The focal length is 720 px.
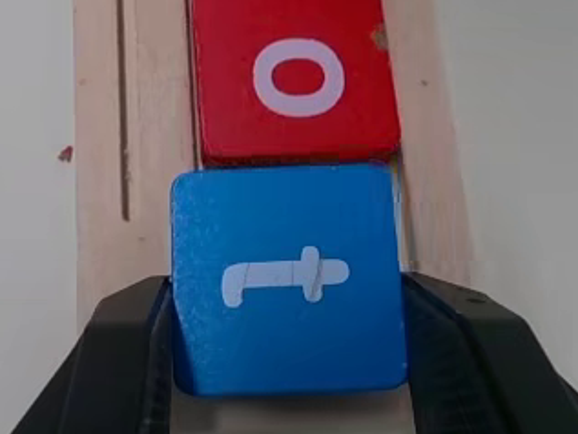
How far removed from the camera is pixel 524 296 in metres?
0.114

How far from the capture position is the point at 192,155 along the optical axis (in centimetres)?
11.3

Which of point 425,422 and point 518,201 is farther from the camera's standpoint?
point 518,201

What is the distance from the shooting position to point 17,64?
117 millimetres

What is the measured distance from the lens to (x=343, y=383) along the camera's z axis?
91 millimetres

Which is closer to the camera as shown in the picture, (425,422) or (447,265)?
(425,422)

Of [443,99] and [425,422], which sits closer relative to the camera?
[425,422]

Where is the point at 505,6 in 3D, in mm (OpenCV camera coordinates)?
(37, -36, 129)

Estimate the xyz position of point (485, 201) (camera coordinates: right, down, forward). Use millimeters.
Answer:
(31, -2, 117)

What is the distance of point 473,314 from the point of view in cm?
8.2

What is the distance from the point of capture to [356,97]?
11.0cm

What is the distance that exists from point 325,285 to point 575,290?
0.043 m

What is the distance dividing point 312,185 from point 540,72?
0.050m

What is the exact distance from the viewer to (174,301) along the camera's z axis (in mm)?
92

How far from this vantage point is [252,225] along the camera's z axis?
0.099m

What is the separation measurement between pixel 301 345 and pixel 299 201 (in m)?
0.021

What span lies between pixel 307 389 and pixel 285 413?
0.018 meters

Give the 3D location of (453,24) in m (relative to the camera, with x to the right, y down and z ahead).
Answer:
(0.028, -0.033, 0.126)

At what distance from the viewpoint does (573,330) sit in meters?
0.114
